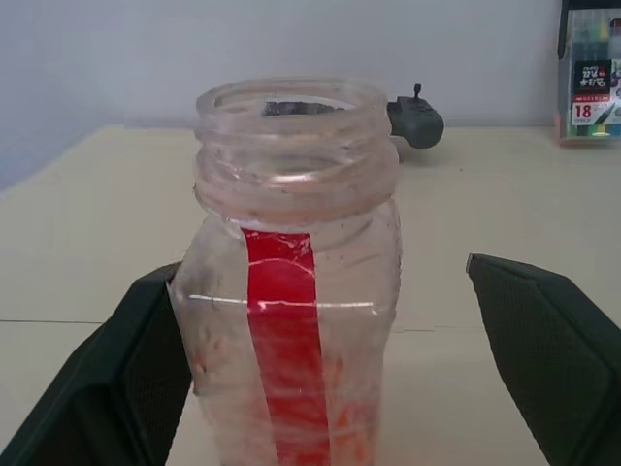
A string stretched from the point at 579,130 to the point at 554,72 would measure 105 millimetres.
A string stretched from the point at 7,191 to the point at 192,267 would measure 453 millimetres.
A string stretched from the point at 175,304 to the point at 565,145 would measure 543 millimetres.
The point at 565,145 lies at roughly 475 millimetres from the camera.
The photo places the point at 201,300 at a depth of 75 millimetres.
